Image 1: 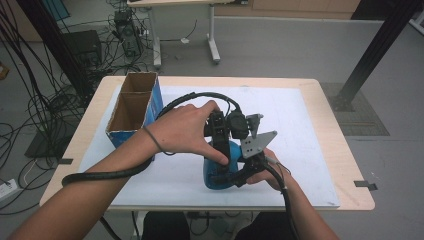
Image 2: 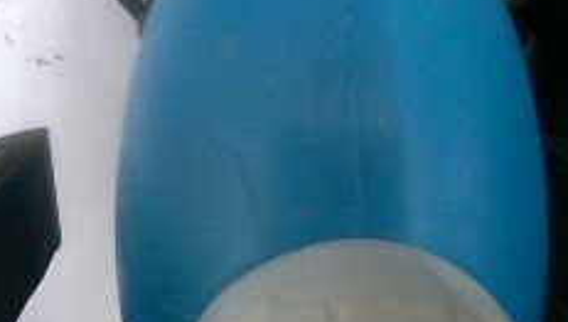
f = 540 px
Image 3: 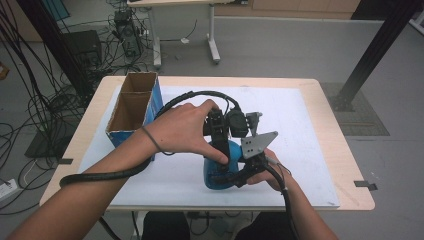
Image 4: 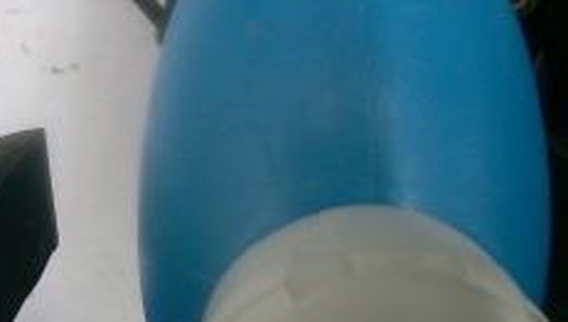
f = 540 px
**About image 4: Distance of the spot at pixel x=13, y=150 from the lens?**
0.083m.

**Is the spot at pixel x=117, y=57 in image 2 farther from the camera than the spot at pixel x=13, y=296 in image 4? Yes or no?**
Yes.

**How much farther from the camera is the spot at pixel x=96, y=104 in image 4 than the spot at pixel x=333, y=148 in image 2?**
0.236m.

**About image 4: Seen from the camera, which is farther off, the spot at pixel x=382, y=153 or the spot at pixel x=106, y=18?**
The spot at pixel x=106, y=18.

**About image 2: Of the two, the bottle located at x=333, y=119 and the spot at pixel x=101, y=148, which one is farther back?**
The spot at pixel x=101, y=148.

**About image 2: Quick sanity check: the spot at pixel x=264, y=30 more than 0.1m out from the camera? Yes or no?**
No.

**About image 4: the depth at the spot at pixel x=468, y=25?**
0.095m.

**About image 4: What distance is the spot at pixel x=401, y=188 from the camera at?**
0.067m.

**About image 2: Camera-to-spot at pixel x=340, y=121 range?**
0.070m.

